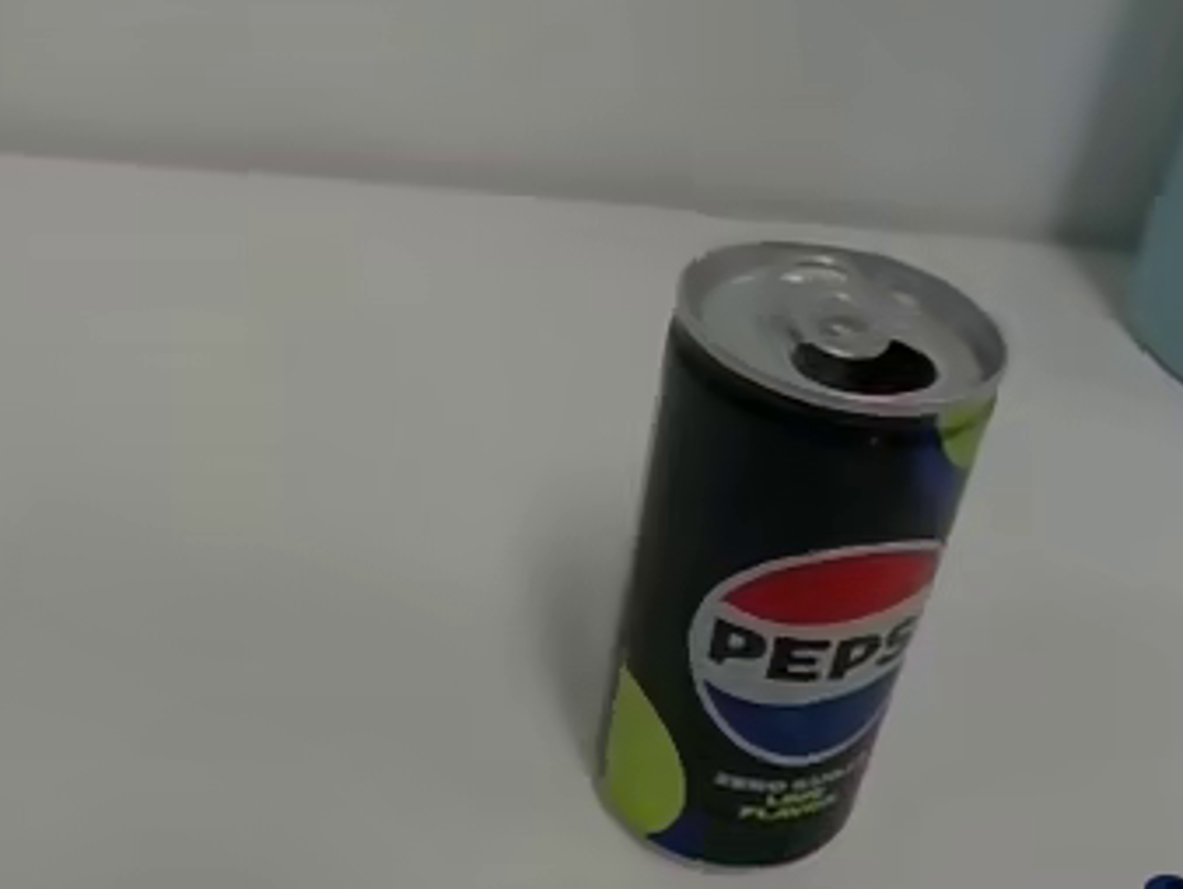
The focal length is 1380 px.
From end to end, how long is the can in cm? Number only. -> 11.1
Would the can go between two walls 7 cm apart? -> Yep
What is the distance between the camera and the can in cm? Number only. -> 20.1
